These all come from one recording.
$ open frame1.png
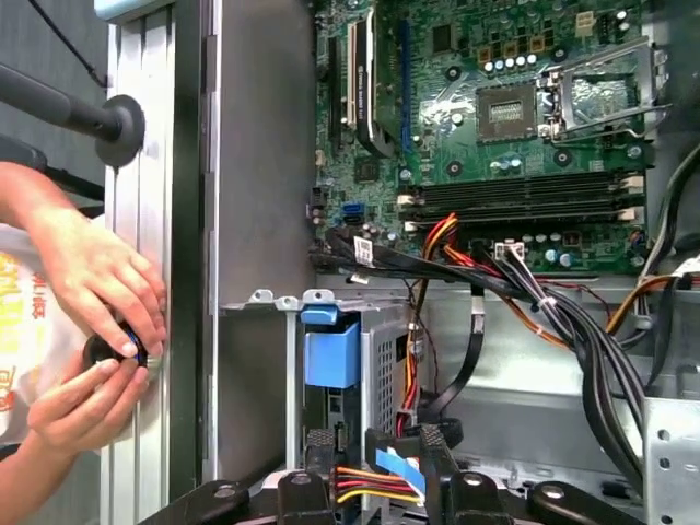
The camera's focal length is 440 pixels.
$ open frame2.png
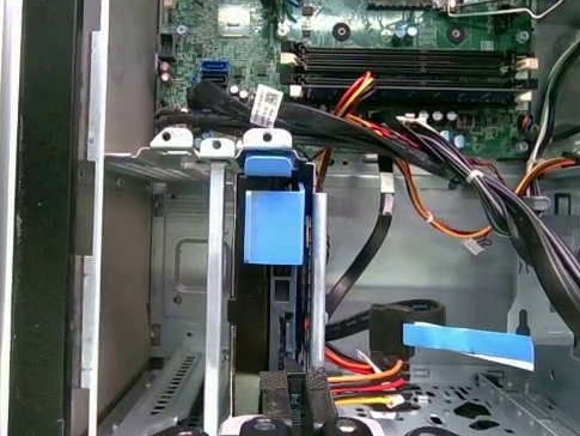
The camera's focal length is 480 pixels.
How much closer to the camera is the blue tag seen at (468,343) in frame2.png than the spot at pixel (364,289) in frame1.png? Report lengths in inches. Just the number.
9.4

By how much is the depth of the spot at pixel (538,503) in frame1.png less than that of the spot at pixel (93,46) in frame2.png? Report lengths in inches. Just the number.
2.1

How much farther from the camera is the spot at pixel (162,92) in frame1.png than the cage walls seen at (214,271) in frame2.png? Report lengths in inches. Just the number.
12.1

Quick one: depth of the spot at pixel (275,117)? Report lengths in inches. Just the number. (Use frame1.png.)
12.6

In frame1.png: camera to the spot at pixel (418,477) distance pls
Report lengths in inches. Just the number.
5.6

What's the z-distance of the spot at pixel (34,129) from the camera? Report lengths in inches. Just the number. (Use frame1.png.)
77.2

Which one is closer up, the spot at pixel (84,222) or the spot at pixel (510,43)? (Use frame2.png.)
spot at pixel (84,222)

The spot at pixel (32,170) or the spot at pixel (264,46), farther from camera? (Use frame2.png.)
spot at pixel (264,46)

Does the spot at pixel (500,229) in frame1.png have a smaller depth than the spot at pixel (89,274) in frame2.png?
Nope

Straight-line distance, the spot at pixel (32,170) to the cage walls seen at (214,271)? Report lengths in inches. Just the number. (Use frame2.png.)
2.7

